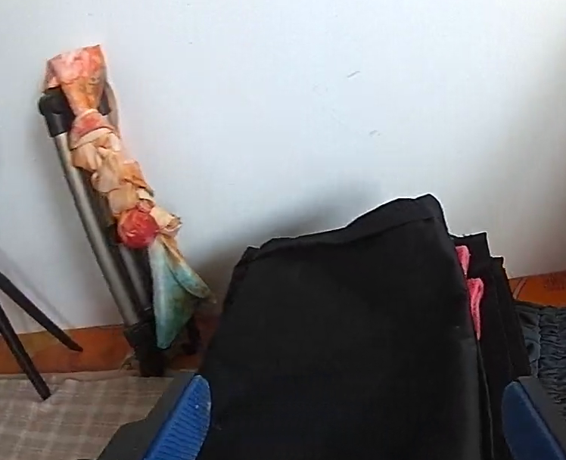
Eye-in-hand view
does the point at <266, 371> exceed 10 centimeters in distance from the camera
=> yes
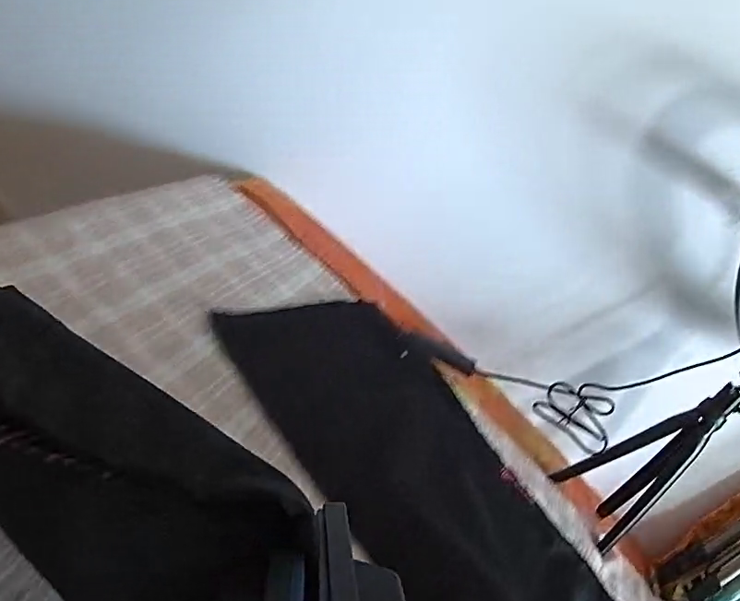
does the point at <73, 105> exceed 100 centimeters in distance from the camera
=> no
